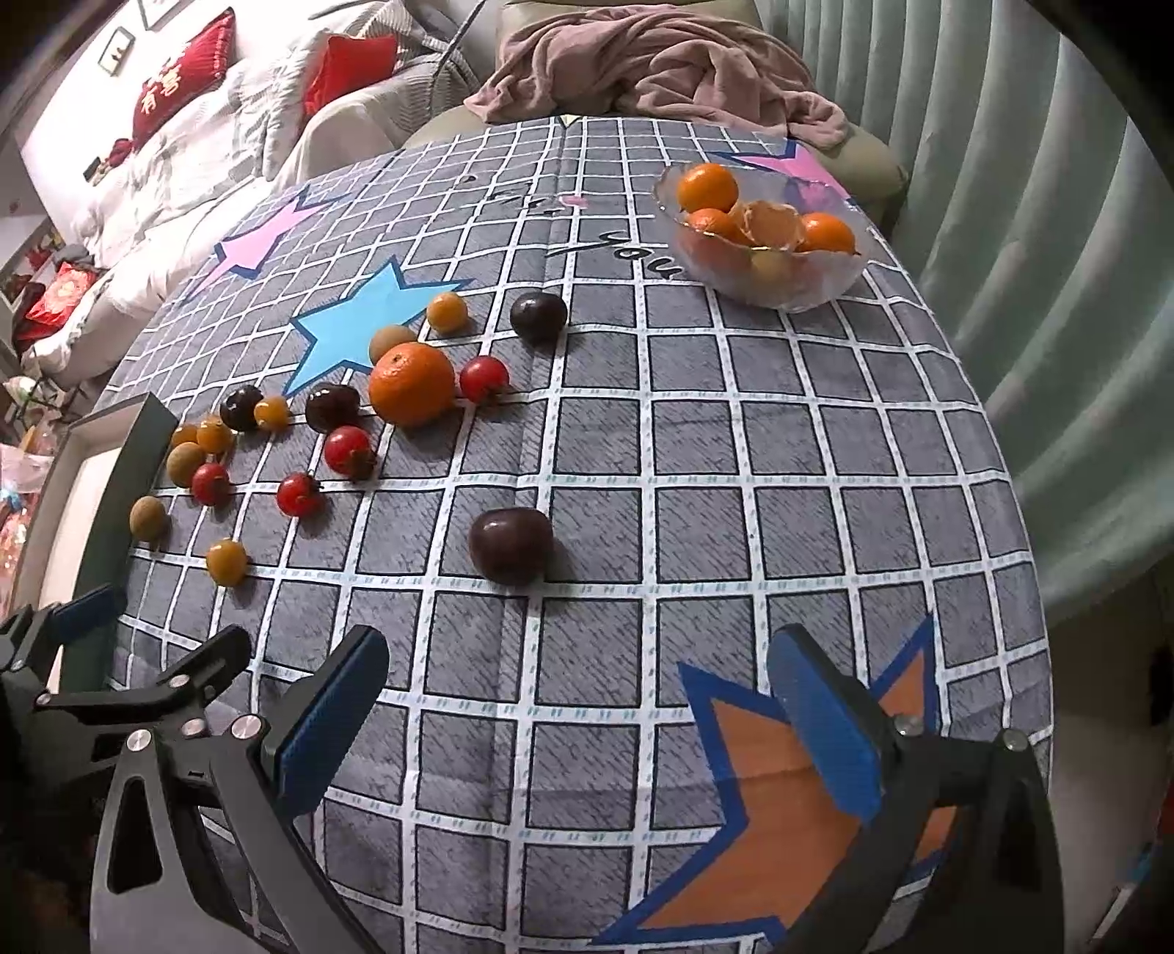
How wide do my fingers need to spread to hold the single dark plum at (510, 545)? about 29 millimetres
